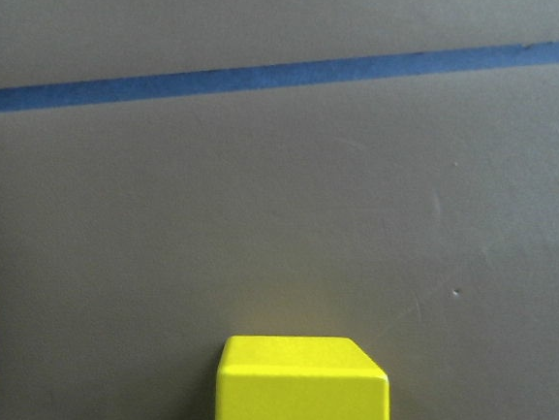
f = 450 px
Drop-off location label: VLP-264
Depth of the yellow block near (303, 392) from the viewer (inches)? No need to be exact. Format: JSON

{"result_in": 5}

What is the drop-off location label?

VLP-264

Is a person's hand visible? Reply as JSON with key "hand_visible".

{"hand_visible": false}

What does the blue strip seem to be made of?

Adhesive tape

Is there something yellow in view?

Yes, there is a yellow object at the bottom edge of the photo.

